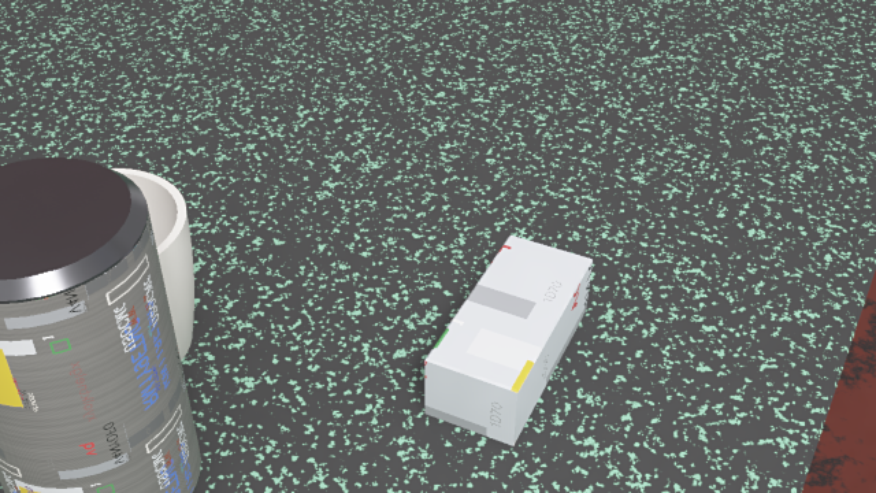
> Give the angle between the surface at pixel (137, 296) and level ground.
90 degrees
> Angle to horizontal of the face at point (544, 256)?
0 degrees
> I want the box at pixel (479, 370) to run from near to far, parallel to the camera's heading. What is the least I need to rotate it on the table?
25 degrees
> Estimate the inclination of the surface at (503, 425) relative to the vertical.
0 degrees
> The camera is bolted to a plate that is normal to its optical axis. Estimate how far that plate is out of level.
51 degrees
